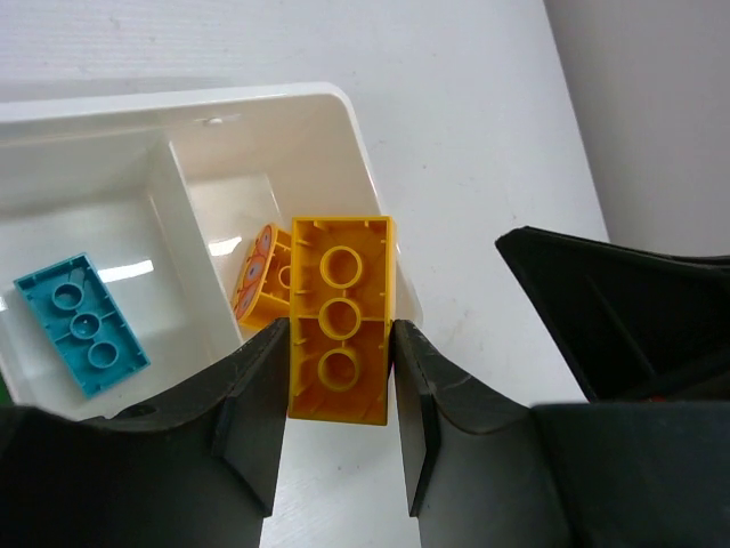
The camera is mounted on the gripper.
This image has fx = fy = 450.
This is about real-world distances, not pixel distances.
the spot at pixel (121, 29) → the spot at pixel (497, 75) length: 14.3 in
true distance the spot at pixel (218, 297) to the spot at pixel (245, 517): 5.5 in
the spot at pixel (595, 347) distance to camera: 6.9 in
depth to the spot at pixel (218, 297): 8.5 in
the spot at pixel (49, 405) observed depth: 8.6 in
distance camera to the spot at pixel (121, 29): 10.4 in
